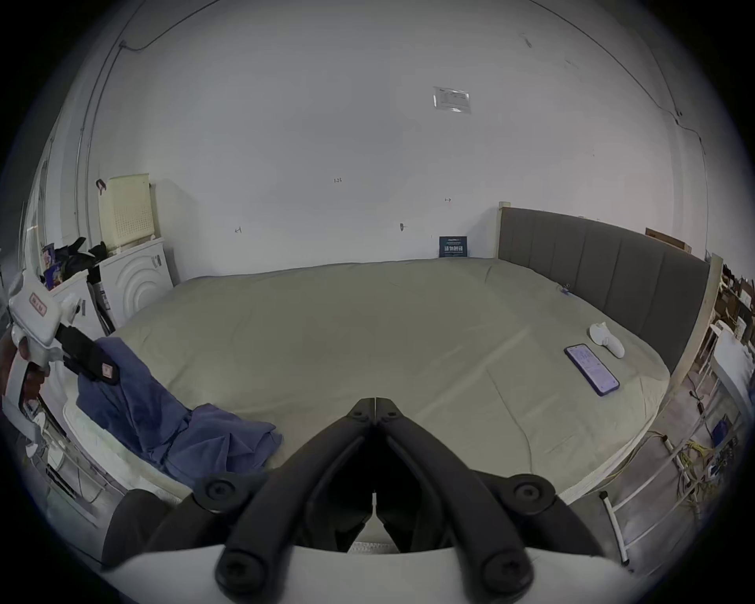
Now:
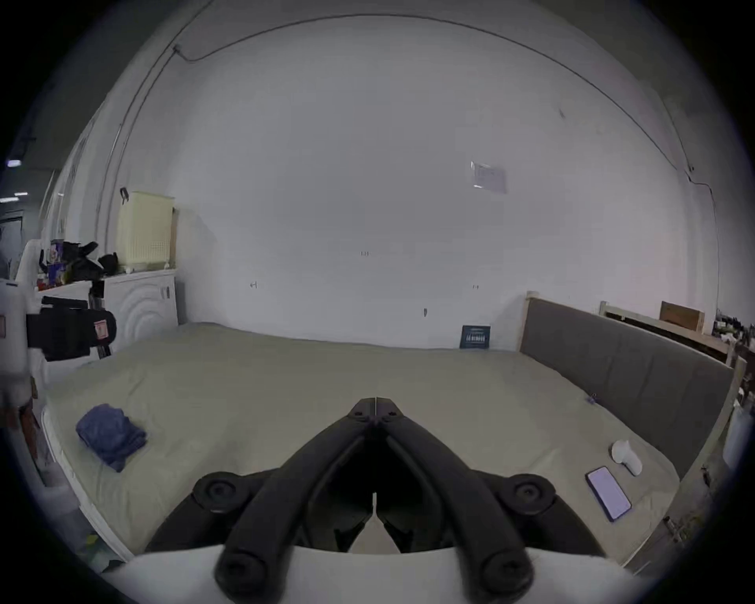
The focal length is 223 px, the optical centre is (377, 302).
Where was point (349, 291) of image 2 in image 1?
[327, 217]
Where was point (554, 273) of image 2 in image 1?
[525, 186]
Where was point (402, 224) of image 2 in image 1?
[369, 149]
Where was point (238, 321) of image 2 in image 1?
[229, 268]
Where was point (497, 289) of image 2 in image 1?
[469, 201]
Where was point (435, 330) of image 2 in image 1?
[412, 243]
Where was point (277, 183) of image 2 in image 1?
[245, 133]
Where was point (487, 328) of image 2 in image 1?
[464, 238]
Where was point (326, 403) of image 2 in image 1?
[315, 306]
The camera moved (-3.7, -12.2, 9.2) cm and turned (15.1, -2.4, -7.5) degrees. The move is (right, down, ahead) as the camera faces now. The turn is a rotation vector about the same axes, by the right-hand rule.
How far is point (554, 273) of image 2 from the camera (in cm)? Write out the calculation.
Match in image 1: (525, 186)
Lens distortion: too large to triangulate
Depth by eye ≈ 109.4 cm
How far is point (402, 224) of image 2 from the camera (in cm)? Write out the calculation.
Match in image 1: (369, 149)
Lens distortion: too large to triangulate
Depth by eye ≈ 109.7 cm
